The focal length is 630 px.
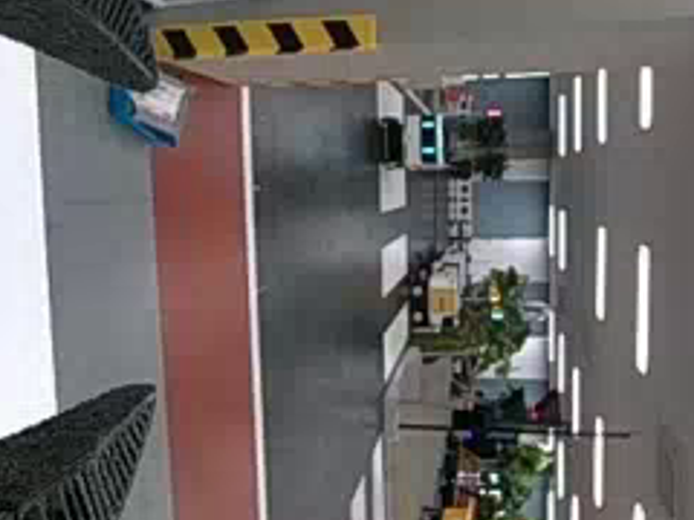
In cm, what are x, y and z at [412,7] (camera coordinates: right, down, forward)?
(21.2, -82.0, 198.5)

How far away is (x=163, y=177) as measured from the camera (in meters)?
2.36

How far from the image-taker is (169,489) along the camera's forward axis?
7.894 ft

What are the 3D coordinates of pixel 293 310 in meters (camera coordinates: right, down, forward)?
(-0.316, 0.305, 3.880)

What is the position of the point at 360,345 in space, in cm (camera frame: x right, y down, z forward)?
(13.2, 77.2, 574.9)

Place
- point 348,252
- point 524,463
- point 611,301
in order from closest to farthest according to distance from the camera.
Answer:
point 348,252
point 611,301
point 524,463

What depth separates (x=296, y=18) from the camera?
2.06m

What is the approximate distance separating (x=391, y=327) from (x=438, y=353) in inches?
74.95

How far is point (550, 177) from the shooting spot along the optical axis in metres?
11.78

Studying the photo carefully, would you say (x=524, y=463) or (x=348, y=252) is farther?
(x=524, y=463)

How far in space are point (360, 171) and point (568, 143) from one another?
21.203 feet

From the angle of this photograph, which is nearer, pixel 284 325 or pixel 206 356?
pixel 206 356

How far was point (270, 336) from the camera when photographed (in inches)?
136.45

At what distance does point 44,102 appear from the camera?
172.9 centimetres

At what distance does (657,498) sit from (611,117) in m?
4.56

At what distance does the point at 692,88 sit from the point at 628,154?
7.164 ft

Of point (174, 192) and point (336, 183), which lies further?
point (336, 183)

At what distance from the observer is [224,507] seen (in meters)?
2.90

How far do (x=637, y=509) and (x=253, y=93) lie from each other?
564.1 cm

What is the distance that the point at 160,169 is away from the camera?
2.34m

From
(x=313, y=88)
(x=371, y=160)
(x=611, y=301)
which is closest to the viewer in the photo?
(x=313, y=88)

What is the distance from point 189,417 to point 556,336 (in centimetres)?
1004.4

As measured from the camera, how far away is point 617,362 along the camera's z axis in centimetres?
730.9
